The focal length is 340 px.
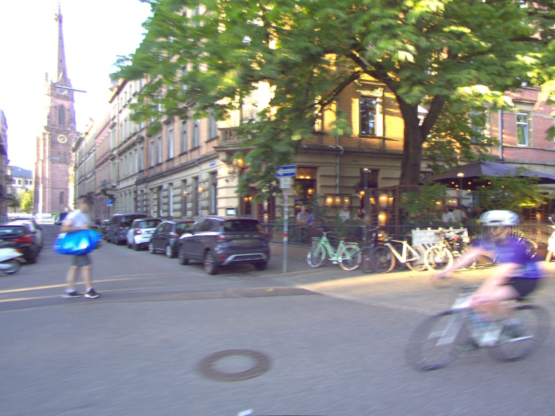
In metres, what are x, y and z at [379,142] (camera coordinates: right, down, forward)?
(5.30, -3.26, 17.59)

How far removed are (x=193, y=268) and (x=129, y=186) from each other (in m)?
27.2

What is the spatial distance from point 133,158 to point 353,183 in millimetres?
24295

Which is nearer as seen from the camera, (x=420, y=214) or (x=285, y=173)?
(x=285, y=173)

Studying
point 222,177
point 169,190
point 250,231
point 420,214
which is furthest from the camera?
point 169,190

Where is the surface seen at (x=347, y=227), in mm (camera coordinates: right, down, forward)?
(2170, 574, 10499)

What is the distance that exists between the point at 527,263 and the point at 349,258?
21.8ft

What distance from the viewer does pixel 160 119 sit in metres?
7.63

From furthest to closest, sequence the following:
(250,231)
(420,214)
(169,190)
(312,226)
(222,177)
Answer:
(169,190)
(222,177)
(312,226)
(420,214)
(250,231)

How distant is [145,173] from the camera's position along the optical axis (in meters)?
29.2

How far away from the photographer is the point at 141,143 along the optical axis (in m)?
30.0

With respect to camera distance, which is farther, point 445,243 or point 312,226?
point 312,226

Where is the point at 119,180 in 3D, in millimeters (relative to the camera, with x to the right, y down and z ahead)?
(-17275, -2889, 38220)

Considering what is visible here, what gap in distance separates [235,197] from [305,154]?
3.90 metres

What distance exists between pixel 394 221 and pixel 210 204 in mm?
10477

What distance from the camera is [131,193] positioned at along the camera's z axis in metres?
33.7

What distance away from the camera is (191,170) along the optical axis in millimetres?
20594

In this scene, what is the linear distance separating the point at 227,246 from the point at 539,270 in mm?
7056

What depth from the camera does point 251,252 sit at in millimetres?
9382

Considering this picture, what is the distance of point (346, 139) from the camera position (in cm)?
1713

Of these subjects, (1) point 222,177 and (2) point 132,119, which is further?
(1) point 222,177

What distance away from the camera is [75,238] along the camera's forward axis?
6339 mm

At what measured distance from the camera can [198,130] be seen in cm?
1980
